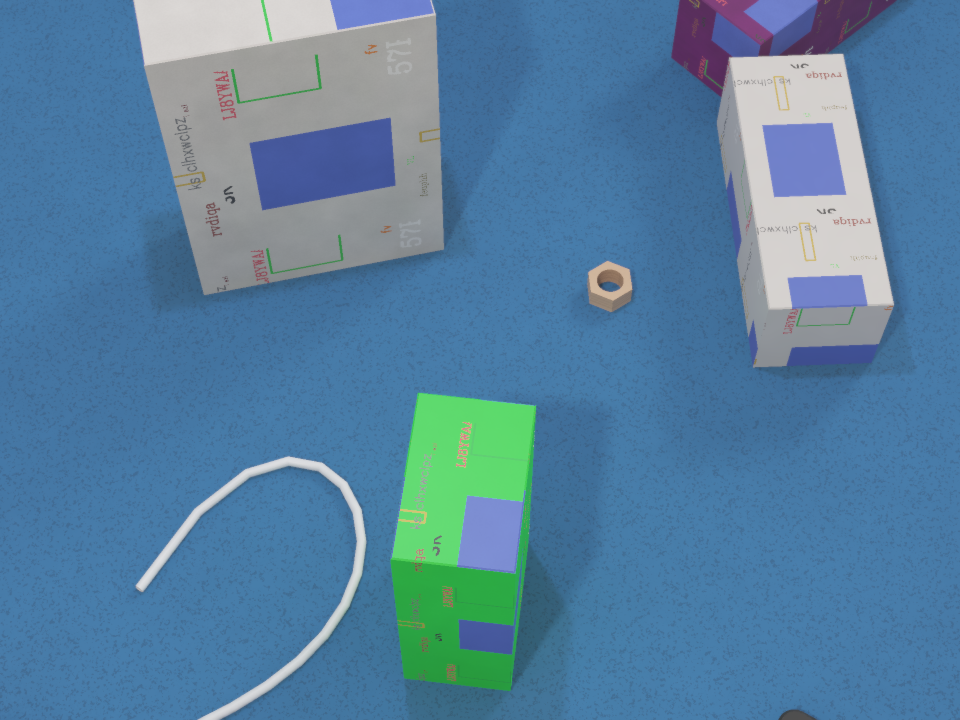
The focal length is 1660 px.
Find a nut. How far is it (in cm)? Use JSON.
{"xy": [609, 275], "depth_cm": 103.9}
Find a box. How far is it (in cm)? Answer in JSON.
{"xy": [463, 539], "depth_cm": 77.9}
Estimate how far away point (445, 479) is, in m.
0.80
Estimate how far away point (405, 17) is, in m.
0.87
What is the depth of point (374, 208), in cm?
100.3
